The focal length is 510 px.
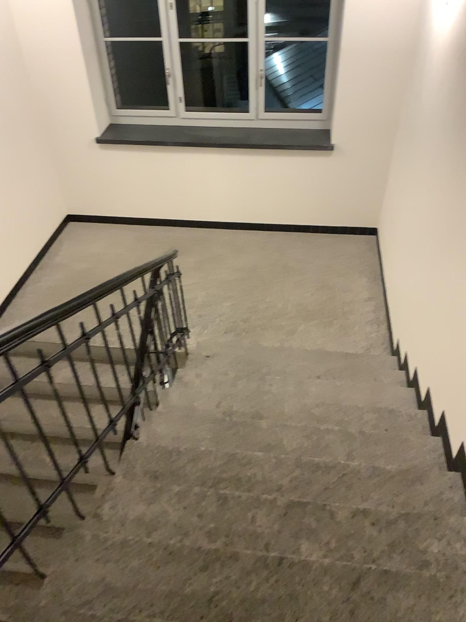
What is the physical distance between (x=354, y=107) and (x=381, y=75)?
1.12 ft

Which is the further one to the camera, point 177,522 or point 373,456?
point 373,456

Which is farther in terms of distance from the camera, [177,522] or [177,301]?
[177,301]

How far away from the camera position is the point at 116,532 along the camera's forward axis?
190cm

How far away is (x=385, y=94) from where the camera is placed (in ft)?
15.1

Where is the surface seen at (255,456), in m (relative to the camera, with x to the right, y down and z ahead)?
(0.11, 0.74, 2.49)

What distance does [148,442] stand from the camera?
2578mm

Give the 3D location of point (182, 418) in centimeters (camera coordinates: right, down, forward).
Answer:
(-28, 64, 289)

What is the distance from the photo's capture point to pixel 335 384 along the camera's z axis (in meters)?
3.43

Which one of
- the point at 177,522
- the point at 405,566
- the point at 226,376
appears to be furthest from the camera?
the point at 226,376

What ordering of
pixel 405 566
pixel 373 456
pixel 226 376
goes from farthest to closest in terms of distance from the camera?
pixel 226 376
pixel 373 456
pixel 405 566

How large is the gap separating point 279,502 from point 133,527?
0.60m

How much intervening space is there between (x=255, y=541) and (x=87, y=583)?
60 centimetres

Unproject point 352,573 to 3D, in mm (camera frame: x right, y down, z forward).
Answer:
(407, 911, 1741)

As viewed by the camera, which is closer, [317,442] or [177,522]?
[177,522]

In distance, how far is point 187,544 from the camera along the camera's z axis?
1.89 m

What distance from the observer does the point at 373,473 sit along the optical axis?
2348mm

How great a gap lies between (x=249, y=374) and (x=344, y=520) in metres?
1.61

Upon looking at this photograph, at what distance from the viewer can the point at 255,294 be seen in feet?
15.9

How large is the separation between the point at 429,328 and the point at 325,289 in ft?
5.88

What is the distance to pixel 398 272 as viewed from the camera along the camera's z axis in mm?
3676

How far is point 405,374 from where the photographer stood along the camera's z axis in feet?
11.1

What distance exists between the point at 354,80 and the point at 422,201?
1.73m
